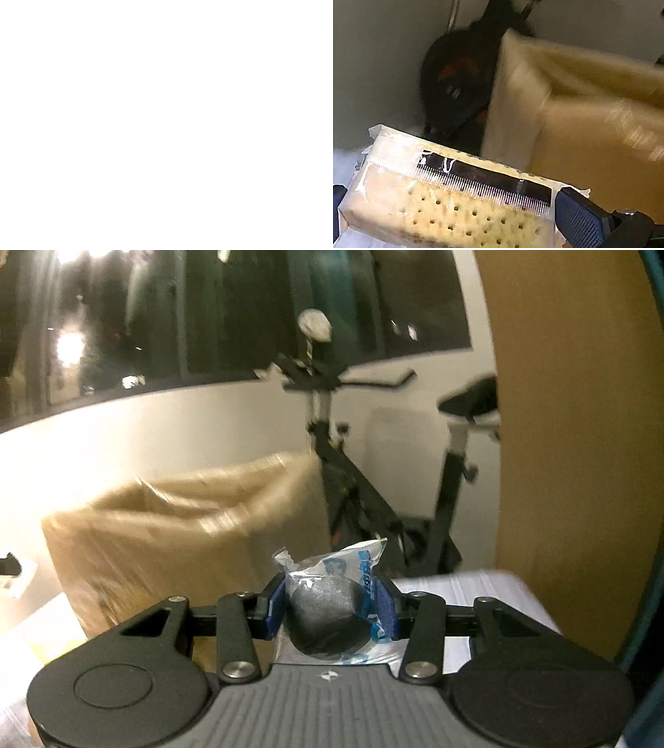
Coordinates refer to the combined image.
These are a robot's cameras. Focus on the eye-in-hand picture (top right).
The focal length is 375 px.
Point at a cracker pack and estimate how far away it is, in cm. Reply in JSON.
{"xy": [458, 206], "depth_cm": 13.5}
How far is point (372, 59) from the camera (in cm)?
135.8
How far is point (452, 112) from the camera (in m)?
1.428
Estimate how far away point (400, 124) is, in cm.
160.4
